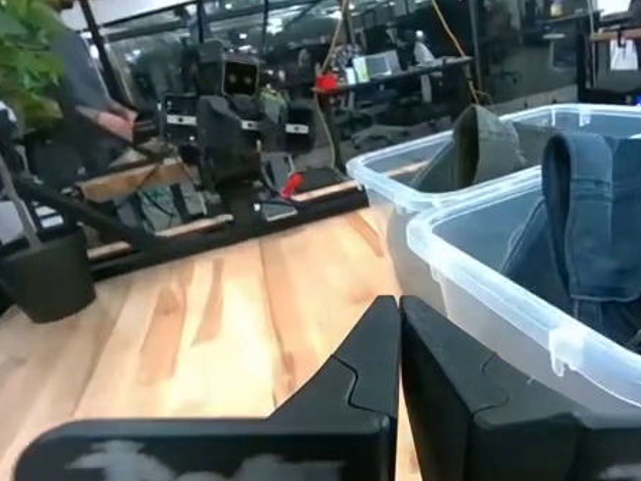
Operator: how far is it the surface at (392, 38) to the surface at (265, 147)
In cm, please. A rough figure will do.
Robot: 449 cm
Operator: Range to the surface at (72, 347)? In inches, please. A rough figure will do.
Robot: 22 in
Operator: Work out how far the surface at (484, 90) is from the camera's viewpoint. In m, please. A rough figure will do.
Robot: 4.65 m
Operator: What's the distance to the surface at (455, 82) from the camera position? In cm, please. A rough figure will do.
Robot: 466 cm
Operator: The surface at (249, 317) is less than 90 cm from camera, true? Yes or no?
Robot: yes
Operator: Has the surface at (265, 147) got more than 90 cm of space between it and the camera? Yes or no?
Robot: no
